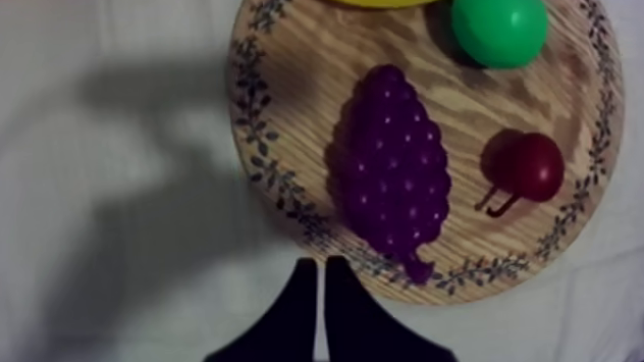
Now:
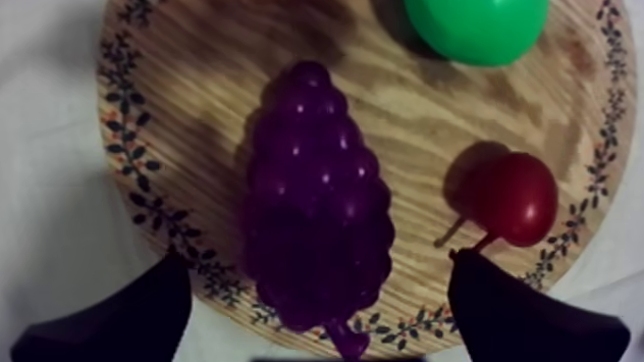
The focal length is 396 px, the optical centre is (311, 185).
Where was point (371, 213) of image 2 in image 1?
[435, 167]
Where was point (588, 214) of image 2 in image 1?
[591, 189]
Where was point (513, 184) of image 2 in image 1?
[530, 152]
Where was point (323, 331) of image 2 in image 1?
[392, 275]
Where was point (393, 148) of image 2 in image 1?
[445, 131]
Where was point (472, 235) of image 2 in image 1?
[502, 201]
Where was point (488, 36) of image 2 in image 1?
[509, 47]
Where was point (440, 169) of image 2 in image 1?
[478, 148]
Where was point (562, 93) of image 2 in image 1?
[565, 94]
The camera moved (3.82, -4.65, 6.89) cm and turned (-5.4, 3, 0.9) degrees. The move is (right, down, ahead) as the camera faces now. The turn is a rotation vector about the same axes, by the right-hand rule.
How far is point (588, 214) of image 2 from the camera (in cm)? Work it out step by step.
Same point in image 1: (591, 189)
Lens distortion: too large to triangulate
Estimated depth ~ 21.7 cm
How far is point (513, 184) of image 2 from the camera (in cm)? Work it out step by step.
Same point in image 1: (530, 152)
Lens distortion: too large to triangulate
Estimated depth ~ 17.2 cm
